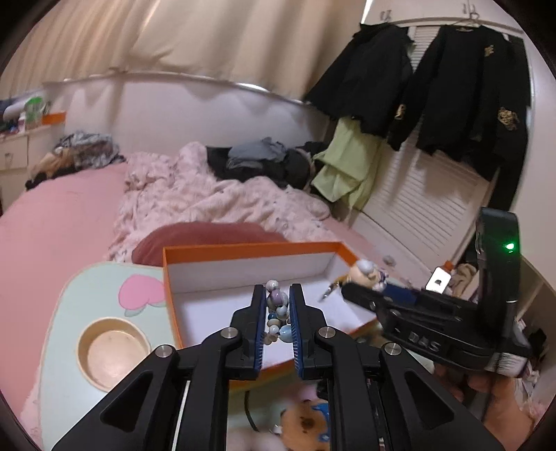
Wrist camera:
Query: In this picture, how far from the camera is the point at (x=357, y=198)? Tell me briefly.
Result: About 41 inches from the camera.
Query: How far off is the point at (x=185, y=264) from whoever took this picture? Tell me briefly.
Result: I'd estimate 8 inches.
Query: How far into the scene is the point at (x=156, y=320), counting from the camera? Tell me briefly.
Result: I'd estimate 7 inches.
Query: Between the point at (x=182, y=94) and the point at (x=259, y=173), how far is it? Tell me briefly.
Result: About 28 inches, straight-line.
